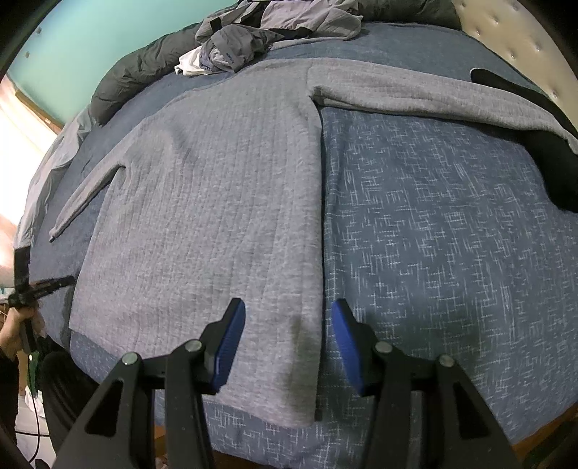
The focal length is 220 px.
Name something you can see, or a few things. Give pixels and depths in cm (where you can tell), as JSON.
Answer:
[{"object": "long-sleeved sweater", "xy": [217, 202], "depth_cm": 26.1}, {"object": "black garment", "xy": [542, 152]}, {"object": "blue patterned bedspread", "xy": [452, 235], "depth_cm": 16.2}]

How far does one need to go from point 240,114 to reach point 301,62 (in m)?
0.194

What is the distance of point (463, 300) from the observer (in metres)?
0.136

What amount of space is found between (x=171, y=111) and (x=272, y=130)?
356mm

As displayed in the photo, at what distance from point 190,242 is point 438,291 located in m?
0.262

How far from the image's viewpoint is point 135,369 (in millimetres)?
57

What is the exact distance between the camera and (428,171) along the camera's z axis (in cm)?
19.6

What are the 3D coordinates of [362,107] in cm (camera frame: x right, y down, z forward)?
(10.7, -20.0, 26.0)

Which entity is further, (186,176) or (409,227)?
(186,176)

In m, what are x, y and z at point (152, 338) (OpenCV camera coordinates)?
(-0.156, 0.106, 0.203)

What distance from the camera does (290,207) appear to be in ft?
0.718

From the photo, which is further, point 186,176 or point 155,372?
point 186,176

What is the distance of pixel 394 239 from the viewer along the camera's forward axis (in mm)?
180

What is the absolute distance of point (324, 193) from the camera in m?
0.221

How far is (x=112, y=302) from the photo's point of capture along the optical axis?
25.0cm

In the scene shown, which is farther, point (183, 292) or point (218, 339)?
point (183, 292)

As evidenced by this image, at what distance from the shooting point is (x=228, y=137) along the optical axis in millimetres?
302

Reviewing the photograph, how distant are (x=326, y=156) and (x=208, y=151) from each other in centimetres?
18.4
